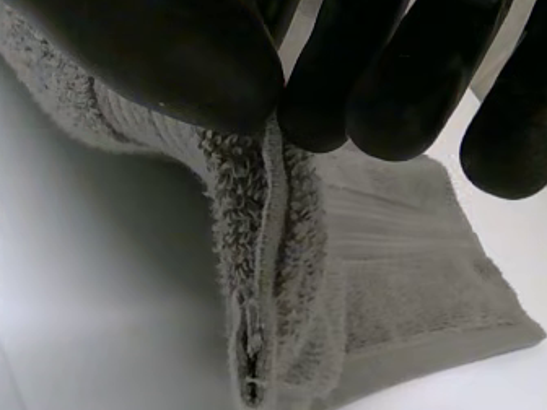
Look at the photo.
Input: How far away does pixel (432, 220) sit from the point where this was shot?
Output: 0.435m
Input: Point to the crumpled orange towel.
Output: I can't find the crumpled orange towel in this picture.
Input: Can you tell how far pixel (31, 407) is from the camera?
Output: 0.217m
